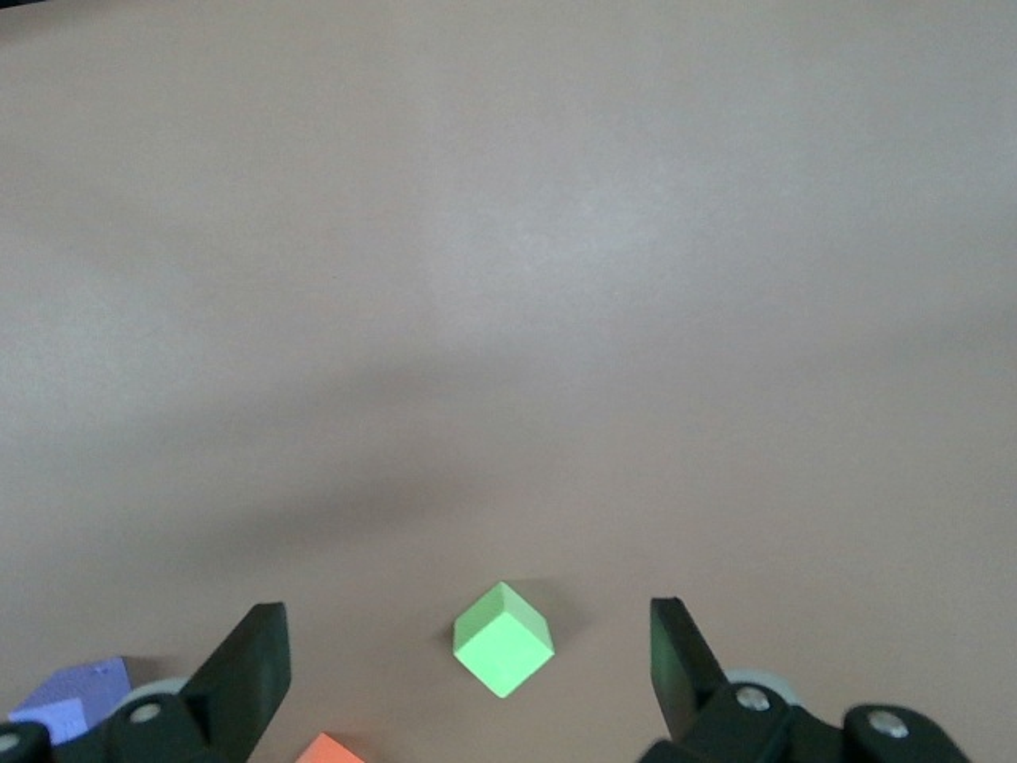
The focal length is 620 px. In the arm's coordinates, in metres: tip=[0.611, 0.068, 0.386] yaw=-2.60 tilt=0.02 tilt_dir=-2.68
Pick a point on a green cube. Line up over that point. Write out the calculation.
Green cube: at (502, 636)
Spot straight below the gripper: (486, 400)
Gap right in the image ≈ 0.012 m
Gap up in the image ≈ -0.193 m
Image right, in the arm's axes = (cos(yaw), sin(yaw)) = (cos(-2.60), sin(-2.60)) = (-0.857, -0.516)
Image up, in the arm's axes = (-sin(yaw), cos(yaw)) = (0.516, -0.857)
Move = gap right × image right + gap up × image up = 0.012 × (-0.857, -0.516) + (-0.193) × (0.516, -0.857) = (-0.110, 0.159) m
New position = tip + move = (0.611, 0.068) + (-0.110, 0.159) = (0.501, 0.227) m
Length of the move = √((-0.110)² + 0.159²) = 0.193 m
Lined up to begin with (within 0.02 m)? 0.193 ≥ 0.02, so no
